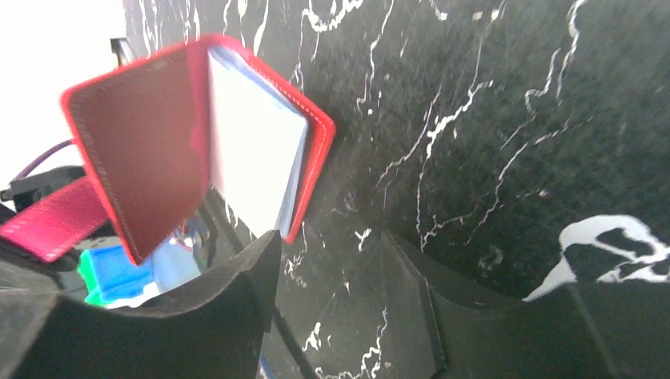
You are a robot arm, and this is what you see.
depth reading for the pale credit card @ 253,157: 18.3 cm
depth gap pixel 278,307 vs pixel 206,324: 21.2 cm
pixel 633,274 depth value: 8.6 cm
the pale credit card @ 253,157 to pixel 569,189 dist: 14.1 cm
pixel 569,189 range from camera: 9.3 cm
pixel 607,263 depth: 9.0 cm
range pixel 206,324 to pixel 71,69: 66.1 cm
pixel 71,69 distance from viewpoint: 54.7 cm
